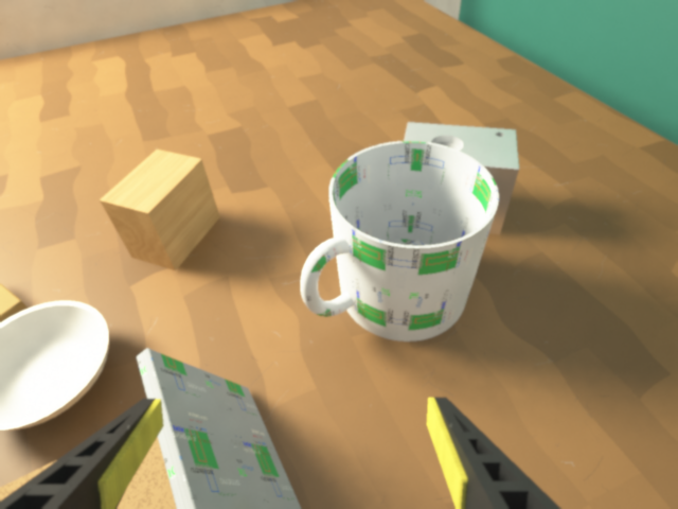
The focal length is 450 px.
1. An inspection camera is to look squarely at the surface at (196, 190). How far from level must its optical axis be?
0°.
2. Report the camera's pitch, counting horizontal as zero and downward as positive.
47°.
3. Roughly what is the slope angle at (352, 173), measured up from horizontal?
88°.
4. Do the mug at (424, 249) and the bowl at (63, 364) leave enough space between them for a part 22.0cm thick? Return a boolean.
False
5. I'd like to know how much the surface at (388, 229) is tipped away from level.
88°.
